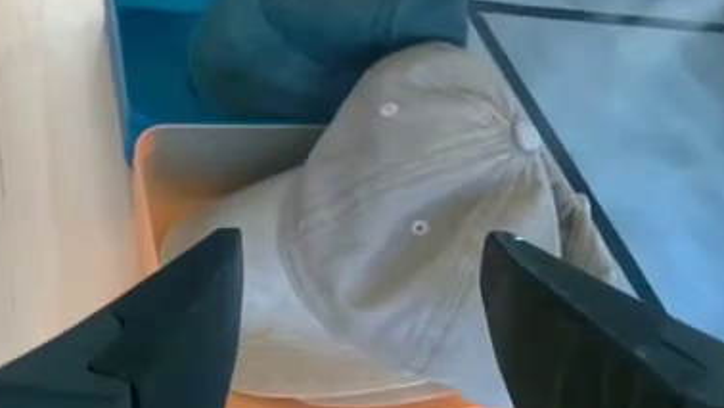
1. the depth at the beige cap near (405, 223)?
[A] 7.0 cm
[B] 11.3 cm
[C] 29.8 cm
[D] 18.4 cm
C
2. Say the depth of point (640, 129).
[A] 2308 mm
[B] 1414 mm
A
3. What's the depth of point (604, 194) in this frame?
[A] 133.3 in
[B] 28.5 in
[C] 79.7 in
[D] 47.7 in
C
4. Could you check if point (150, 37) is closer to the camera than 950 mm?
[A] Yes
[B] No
A
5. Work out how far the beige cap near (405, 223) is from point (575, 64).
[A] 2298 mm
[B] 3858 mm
A
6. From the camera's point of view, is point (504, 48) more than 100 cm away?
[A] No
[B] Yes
B
